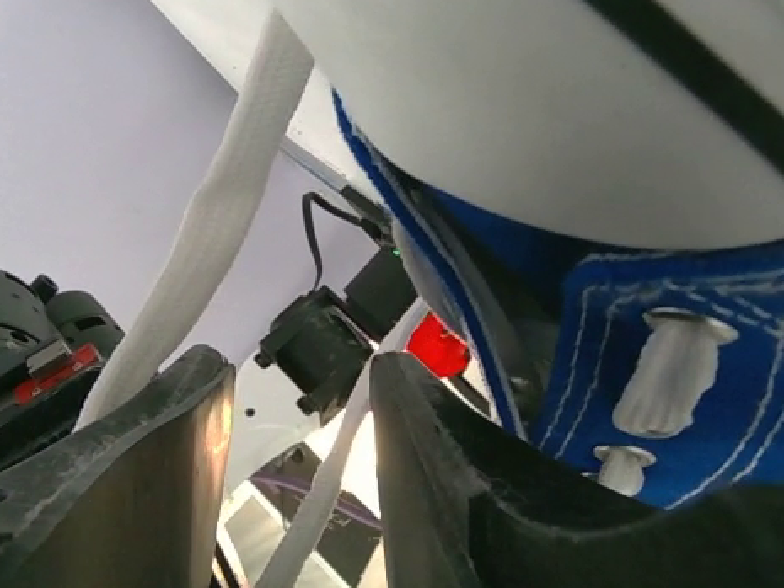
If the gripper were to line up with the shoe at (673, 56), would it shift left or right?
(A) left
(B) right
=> B
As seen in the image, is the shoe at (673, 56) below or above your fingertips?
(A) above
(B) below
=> A
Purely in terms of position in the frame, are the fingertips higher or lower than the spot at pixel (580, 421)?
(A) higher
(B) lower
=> A
